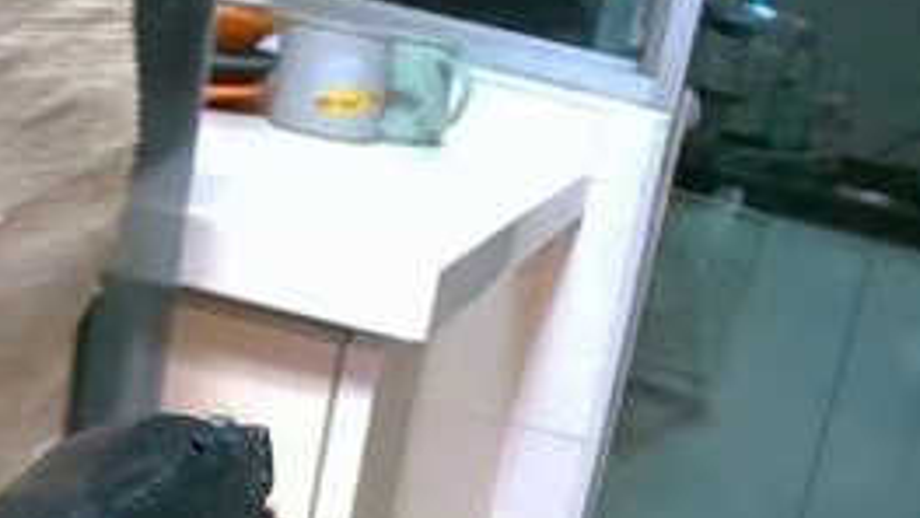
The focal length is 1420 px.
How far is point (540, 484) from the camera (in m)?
1.139
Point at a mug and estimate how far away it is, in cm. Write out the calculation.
Location: (330, 82)
Edges: (278, 71), (385, 93)
Size in the image = √((385 - 278)² + (93 - 71)²) = 109 px
Physical size ≈ 7.3 cm
Depth = focal length · physical size / size in the image = 1420 · 7.3 / 109 = 95.1 cm
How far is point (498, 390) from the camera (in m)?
1.033
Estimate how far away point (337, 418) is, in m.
0.677
